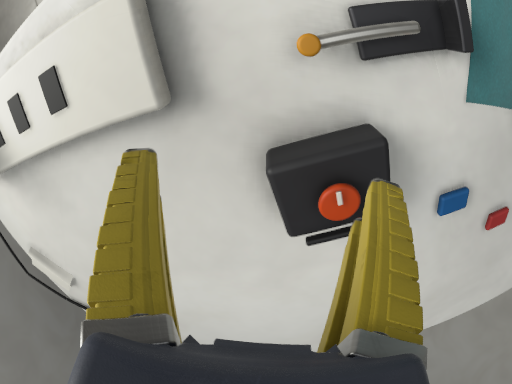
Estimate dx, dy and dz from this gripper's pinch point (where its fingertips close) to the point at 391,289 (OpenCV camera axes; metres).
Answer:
(0.041, 0.031, -0.078)

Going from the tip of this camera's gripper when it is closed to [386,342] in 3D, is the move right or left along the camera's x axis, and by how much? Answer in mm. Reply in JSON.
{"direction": "right", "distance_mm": 31}

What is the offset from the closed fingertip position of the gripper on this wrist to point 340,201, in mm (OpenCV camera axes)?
(78, 9, 85)

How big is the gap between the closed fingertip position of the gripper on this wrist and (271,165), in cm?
10.3

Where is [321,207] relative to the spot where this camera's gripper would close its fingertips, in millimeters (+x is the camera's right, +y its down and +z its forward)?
(61, 15, 94)

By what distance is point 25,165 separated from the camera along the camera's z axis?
31.0 cm

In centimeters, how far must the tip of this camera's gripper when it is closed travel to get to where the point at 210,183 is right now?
18.1

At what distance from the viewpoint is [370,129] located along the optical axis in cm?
24.0

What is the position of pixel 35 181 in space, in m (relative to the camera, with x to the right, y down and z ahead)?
(-0.401, -0.019, 0.329)

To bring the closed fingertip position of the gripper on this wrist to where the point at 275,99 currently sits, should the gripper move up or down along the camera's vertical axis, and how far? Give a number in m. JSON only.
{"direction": "up", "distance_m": 0.100}

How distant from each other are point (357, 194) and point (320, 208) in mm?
40

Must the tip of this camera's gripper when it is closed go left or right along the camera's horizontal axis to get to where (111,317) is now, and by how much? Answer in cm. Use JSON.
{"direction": "left", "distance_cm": 4.1}

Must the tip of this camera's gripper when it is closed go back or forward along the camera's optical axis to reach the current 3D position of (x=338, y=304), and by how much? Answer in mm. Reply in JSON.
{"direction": "back", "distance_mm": 49}

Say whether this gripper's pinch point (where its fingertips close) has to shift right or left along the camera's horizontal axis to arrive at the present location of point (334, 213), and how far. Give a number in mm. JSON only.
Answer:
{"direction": "right", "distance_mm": 76}

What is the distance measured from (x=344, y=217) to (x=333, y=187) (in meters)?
0.04

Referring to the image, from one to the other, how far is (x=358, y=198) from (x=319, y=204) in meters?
0.04

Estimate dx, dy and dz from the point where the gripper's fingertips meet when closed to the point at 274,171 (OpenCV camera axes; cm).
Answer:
(1.4, -2.1, 9.5)

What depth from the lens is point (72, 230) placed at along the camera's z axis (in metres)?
0.39

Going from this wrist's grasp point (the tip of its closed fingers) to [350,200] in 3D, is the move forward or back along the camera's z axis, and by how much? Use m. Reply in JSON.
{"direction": "forward", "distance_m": 0.088}

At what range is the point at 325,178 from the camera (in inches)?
9.56
